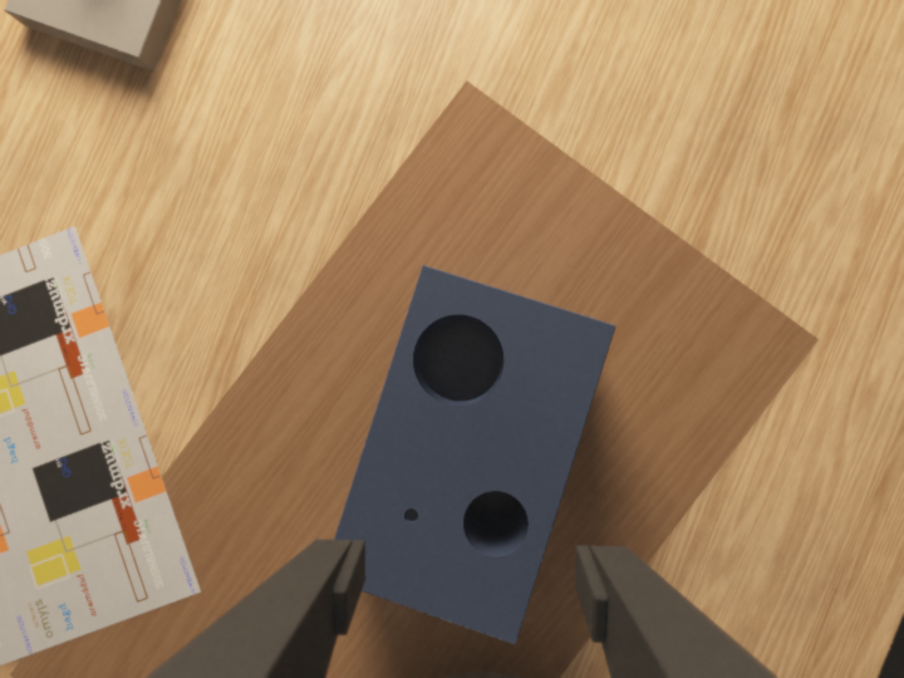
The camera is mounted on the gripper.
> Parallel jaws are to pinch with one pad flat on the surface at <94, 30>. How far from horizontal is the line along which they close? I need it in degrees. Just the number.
90
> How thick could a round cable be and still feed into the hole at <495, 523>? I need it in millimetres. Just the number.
27
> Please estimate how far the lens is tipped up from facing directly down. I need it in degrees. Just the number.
3
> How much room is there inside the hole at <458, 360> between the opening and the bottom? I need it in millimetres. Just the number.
28
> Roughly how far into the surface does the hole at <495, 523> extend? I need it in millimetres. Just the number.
50
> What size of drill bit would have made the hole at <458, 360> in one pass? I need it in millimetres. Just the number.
38
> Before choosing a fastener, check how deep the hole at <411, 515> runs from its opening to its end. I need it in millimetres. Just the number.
3
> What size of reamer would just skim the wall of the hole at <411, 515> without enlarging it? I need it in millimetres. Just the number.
6
